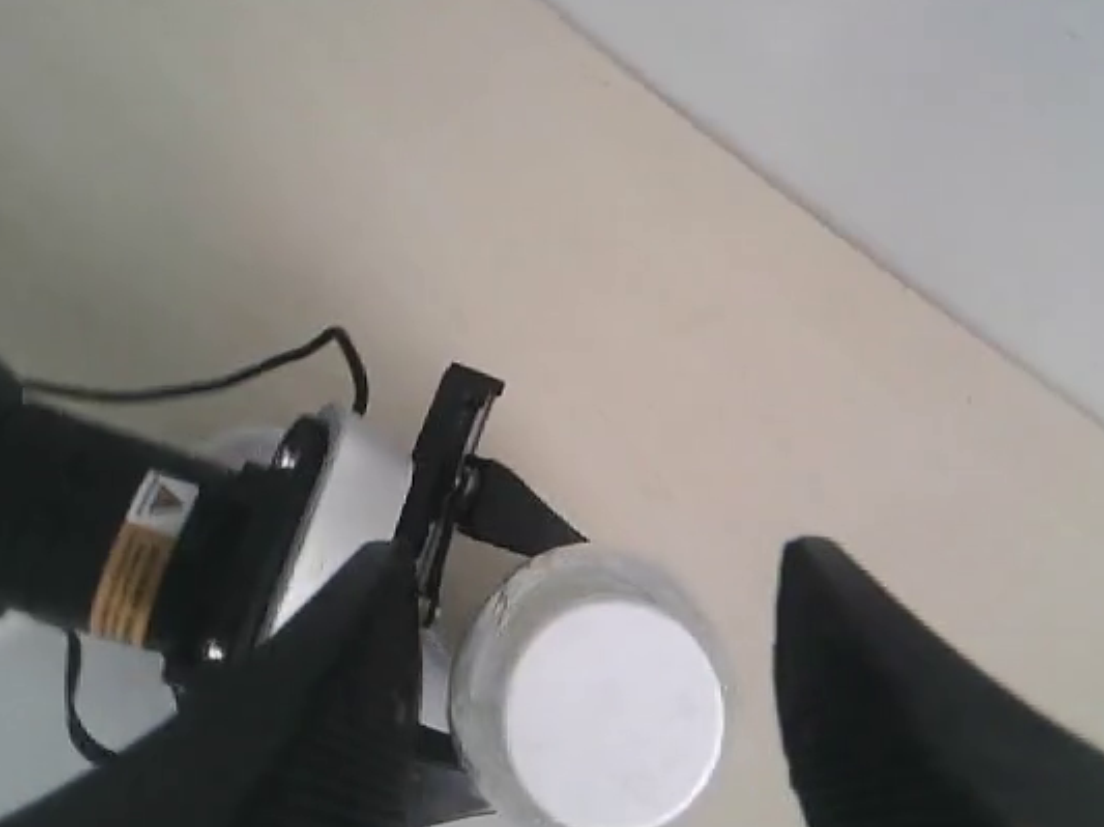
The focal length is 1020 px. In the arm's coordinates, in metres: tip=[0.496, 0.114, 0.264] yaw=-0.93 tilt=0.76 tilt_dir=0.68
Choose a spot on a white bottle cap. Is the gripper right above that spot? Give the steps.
White bottle cap: pixel (614, 693)
Going straight down, the gripper lands at: (601, 658)
Offset right in the picture ≈ 0.002 m
Offset up in the picture ≈ -0.005 m
Picture right, in the arm's axes = (cos(yaw), sin(yaw)) = (cos(-0.93), sin(-0.93)) = (0.598, -0.802)
Picture up, in the arm's axes = (-sin(yaw), cos(yaw)) = (0.802, 0.598)
Move = offset right · picture right + offset up · picture up = 0.002 · (0.598, -0.802) + (-0.005) · (0.802, 0.598) = (-0.003, -0.005) m
Goal = tip + move = (0.496, 0.114) + (-0.003, -0.005) = (0.493, 0.109) m
Length of the move = √((-0.003)² + (-0.005)²) = 0.006 m
Lined up (within 0.02 m)? 0.006 < 0.02, so yes
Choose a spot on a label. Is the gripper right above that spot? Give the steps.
Label: pixel (162, 504)
Going straight down, the gripper lands at: (601, 658)
Offset right in the picture ≈ -0.119 m
Offset up in the picture ≈ 0.049 m
Picture right, in the arm's axes = (cos(yaw), sin(yaw)) = (cos(-0.93), sin(-0.93)) = (0.598, -0.802)
Picture up, in the arm's axes = (-sin(yaw), cos(yaw)) = (0.802, 0.598)
Move = offset right · picture right + offset up · picture up = -0.119 · (0.598, -0.802) + 0.049 · (0.802, 0.598) = (-0.032, 0.125) m
Goal = tip + move = (0.496, 0.114) + (-0.032, 0.125) = (0.464, 0.239) m
Length of the move = √((-0.032)² + 0.125²) = 0.129 m
Lined up (within 0.02 m)? 0.129 ≥ 0.02, so no
